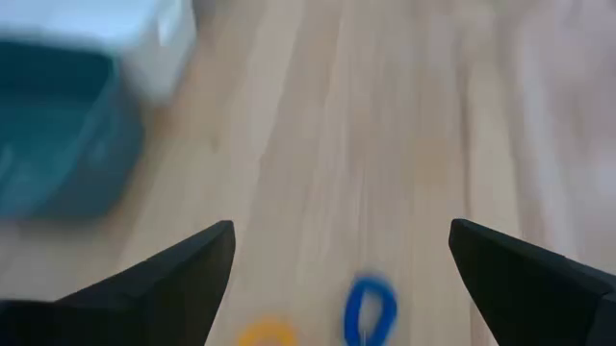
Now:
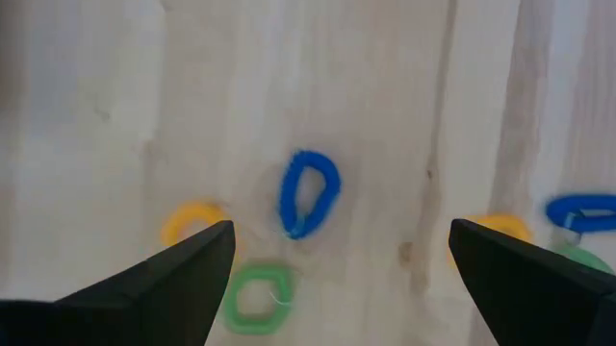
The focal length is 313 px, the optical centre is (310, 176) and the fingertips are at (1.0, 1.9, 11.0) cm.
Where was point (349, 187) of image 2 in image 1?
[405, 311]
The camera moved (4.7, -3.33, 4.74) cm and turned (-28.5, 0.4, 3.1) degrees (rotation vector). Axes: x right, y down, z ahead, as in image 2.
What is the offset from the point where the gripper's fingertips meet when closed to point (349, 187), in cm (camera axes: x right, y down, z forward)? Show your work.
Match in image 1: (405, 311)
Lens distortion: small
With the camera's turn undone = (405, 311) rotated by (28.5, -0.4, -3.1) degrees = (398, 143)
Shift in x = 398 − 349 = 49 px
Pixels from centre = 398 − 310 = 88 px
Depth = (focal length × move right − pixels from centre × move ahead) ÷ shift = (313 × 4.7 − 88 × 4.74) ÷ 49 = (1471.1 − 417.12) ÷ 49 = 1053.98 ÷ 49 = 21.5 cm
Right of the camera = (x − centre x) × depth ÷ focal length = (349 − 310) × 21.5 ÷ 313 = 2.7 cm
Down from the camera = (y − centre y) × depth ÷ focal length = (187 − 176) × 21.5 ÷ 313 = 0.8 cm
Offset = (right, down, depth) − fingertips = (2.7, 0.8, 21.5) − (1.0, 1.9, 11.0) = (1.7, -1.1, 10.5) cm
Is that point where the fingertips would close? no
